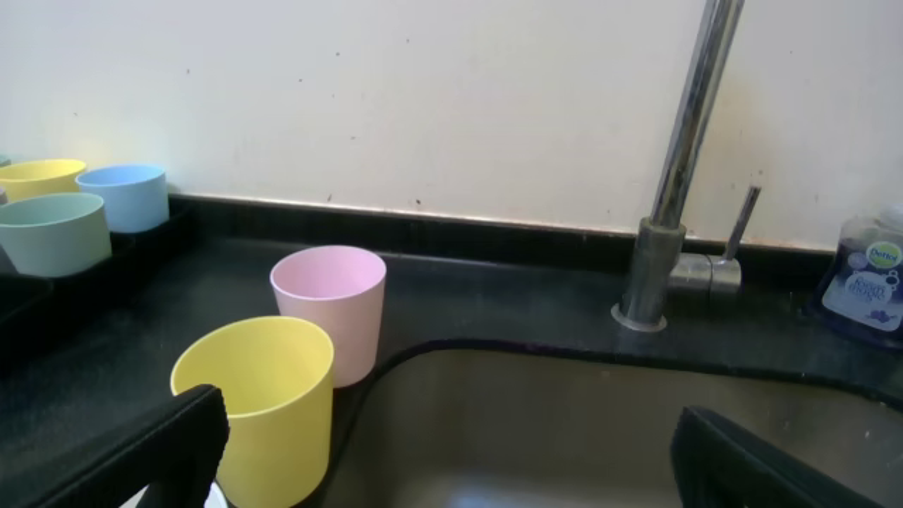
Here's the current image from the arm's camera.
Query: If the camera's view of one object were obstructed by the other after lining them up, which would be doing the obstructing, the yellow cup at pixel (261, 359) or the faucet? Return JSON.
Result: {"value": "the yellow cup"}
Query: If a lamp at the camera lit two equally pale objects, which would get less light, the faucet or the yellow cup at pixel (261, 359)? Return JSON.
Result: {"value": "the faucet"}
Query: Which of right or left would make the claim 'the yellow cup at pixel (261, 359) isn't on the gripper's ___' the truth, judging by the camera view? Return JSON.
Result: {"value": "right"}
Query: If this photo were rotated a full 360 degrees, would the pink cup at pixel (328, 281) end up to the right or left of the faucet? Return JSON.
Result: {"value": "left"}
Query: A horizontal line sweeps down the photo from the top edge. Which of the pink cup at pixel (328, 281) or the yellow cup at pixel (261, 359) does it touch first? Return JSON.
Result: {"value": "the pink cup"}
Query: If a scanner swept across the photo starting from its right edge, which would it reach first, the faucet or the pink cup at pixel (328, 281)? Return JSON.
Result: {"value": "the faucet"}
